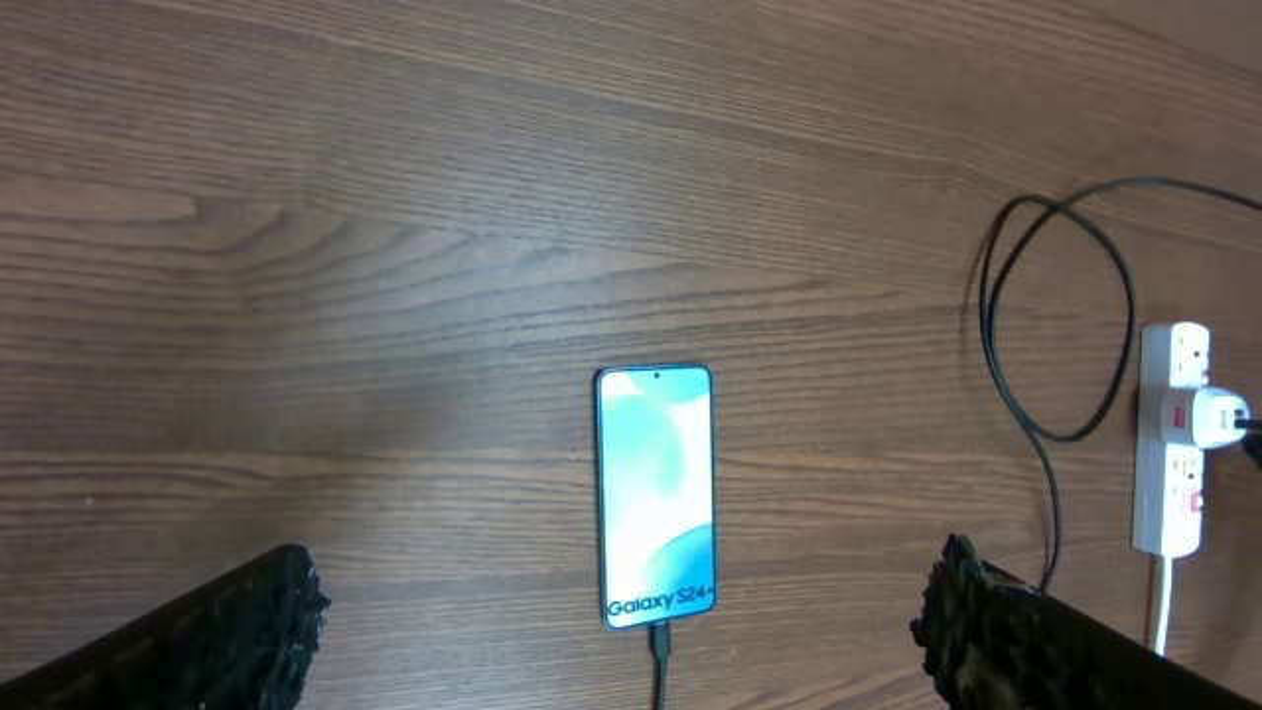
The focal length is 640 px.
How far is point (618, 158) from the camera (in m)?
0.39
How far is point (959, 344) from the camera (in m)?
0.49
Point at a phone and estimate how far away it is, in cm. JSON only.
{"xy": [655, 423], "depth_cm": 39.1}
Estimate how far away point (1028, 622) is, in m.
0.07
